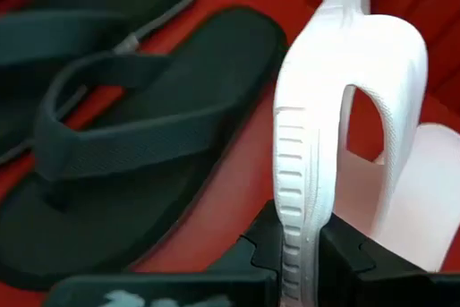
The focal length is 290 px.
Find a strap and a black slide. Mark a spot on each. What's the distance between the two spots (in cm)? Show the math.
Strap: pixel (28, 36), depth ≈ 19.5 cm
Black slide: pixel (94, 207), depth ≈ 20.2 cm
Gap in the image plane ≈ 12.5 cm
Depth gap = 20.2 - 19.5 = 0.7 cm
Total distance = √(gap in the image plane² + depth gap²) = √(12.5² + 0.7²) = 12.5 cm
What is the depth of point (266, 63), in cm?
25.5
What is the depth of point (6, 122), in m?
0.216
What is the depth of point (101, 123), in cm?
22.6
